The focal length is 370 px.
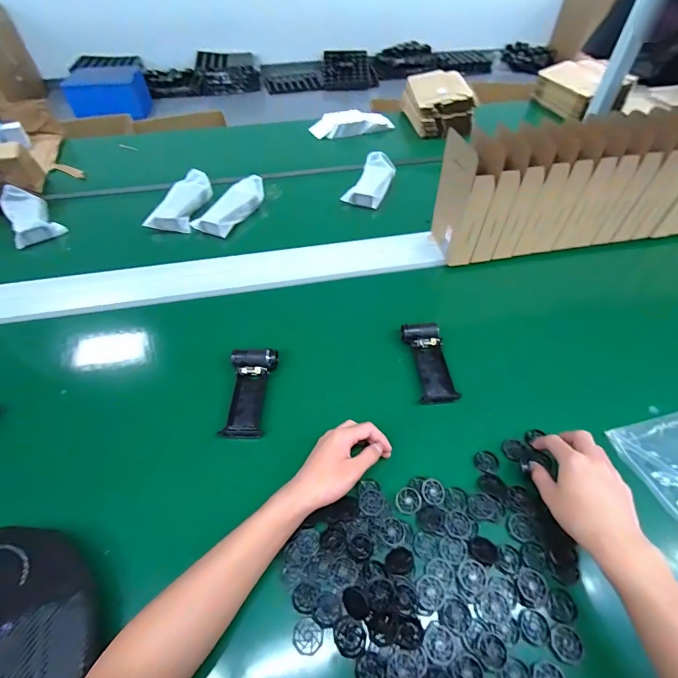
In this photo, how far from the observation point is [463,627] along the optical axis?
39.3 centimetres

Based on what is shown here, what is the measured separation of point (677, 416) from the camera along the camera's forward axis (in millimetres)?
551

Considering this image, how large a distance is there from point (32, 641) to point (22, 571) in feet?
0.281

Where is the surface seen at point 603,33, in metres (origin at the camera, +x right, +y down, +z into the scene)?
(1.054, -1.218, 1.487)

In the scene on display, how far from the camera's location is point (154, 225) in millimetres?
866

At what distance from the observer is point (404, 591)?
1.333 feet

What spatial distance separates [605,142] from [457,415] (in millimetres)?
588

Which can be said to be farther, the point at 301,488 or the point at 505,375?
the point at 505,375

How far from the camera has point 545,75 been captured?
1316 mm

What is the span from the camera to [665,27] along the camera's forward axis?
138.6 centimetres

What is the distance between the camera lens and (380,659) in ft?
1.232

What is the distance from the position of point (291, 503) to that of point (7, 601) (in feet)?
1.035

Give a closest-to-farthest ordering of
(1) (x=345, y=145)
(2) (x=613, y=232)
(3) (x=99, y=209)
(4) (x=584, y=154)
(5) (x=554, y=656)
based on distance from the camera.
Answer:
(5) (x=554, y=656)
(4) (x=584, y=154)
(2) (x=613, y=232)
(3) (x=99, y=209)
(1) (x=345, y=145)

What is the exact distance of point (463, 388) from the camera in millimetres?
867

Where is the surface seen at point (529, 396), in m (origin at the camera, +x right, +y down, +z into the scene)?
(0.416, 0.126, 0.815)

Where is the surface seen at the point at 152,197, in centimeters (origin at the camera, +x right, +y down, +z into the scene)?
(-53.0, -40.2, 105.9)

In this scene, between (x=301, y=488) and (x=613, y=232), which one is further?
(x=613, y=232)

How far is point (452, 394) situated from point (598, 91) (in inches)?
42.73

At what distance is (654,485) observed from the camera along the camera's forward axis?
1.617 ft

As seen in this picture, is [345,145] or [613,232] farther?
[345,145]

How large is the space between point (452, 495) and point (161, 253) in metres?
0.809

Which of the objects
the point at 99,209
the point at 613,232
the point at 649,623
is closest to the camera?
the point at 649,623

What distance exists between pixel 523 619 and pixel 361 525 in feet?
0.634
